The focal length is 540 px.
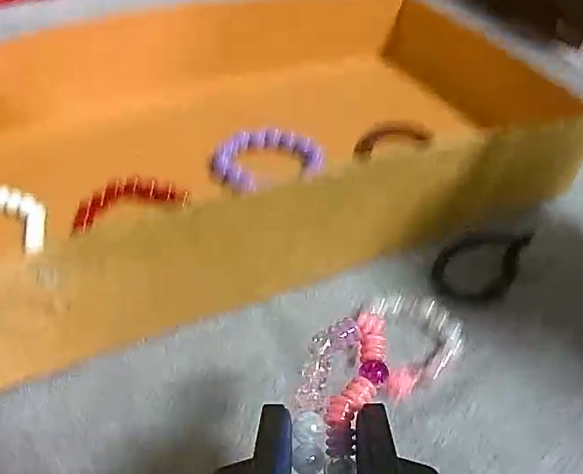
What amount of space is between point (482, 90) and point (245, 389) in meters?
0.275

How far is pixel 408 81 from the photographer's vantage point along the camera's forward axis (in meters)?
0.400

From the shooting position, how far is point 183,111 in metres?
0.333

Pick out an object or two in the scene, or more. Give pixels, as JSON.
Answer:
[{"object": "pastel beaded bracelet", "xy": [348, 383]}]

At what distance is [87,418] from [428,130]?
0.268 meters

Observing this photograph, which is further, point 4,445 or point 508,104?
point 508,104

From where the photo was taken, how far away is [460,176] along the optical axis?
0.240 metres

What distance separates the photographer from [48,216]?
250 mm

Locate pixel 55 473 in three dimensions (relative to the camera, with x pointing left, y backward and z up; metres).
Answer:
(0.085, -0.164, -0.082)

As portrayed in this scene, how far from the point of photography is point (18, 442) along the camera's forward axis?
6.72 inches

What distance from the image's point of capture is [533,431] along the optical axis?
188 mm

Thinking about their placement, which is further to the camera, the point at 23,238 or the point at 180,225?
the point at 23,238

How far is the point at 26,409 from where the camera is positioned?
0.181 metres

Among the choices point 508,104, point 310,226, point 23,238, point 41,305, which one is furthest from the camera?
point 508,104

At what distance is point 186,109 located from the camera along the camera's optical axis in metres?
0.335

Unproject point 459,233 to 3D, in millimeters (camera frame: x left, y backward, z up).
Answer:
(-88, -273, 2)

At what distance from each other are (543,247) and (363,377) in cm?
19.5

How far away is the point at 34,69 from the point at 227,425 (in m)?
0.248
